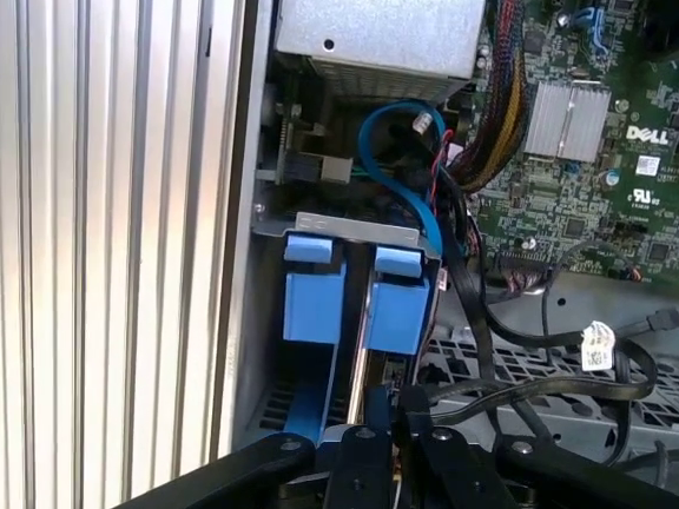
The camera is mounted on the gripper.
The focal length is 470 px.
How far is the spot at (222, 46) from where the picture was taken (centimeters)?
Depth: 30 cm.
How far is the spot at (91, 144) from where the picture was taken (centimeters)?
Depth: 32 cm.
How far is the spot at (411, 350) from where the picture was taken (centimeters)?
Depth: 17 cm.
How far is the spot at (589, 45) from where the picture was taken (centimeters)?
Depth: 27 cm.
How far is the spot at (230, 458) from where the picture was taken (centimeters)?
Depth: 10 cm.
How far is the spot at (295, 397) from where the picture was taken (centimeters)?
Depth: 26 cm.
